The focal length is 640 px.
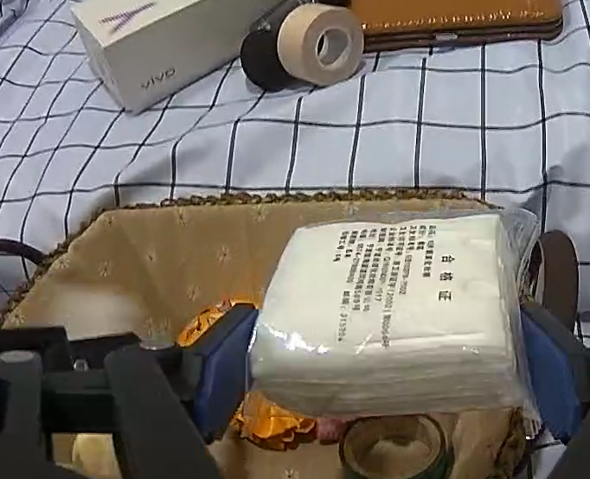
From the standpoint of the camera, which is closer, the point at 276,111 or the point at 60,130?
the point at 276,111

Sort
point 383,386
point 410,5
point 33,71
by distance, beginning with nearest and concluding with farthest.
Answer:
point 383,386, point 410,5, point 33,71

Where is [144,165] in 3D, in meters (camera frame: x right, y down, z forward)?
(-0.086, -0.040, 0.361)

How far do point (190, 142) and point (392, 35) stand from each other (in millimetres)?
140

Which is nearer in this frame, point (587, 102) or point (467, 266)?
point (467, 266)

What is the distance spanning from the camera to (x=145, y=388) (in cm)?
8.6

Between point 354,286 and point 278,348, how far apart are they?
2.0cm

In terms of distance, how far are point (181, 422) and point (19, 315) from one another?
24.7 cm

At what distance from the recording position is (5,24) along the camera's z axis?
0.552 m

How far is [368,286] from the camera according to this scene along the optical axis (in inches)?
5.07

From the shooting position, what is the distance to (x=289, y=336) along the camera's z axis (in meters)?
0.123

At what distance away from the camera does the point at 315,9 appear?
35.3 centimetres

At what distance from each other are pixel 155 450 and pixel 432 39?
35.2cm

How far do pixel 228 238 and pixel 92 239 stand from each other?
76mm

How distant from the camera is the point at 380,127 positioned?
1.106ft

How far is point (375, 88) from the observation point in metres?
0.349

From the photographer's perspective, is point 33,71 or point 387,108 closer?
point 387,108

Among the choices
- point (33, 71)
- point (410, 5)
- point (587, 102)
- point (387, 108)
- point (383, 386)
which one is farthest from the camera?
point (33, 71)

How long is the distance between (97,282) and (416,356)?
0.263m

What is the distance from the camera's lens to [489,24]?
362mm

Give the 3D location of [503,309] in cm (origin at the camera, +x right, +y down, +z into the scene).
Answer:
(3.9, 1.4, 11.6)

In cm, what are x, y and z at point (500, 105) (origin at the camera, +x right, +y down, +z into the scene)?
(10.9, -7.0, 32.6)

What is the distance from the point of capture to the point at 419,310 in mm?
120
